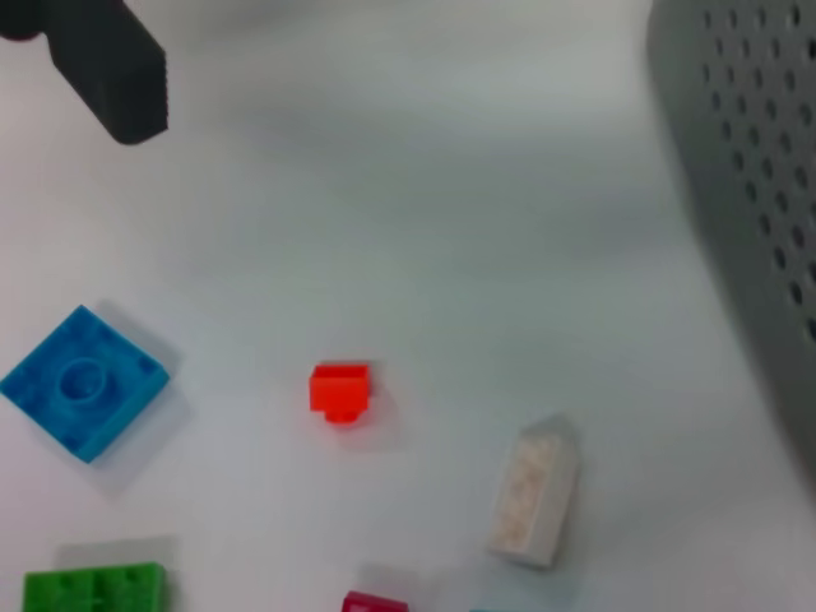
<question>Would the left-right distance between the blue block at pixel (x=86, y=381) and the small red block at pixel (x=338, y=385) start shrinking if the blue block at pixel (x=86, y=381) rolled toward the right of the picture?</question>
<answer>Yes.</answer>
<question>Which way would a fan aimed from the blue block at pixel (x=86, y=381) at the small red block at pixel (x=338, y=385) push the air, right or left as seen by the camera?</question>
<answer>Right.</answer>
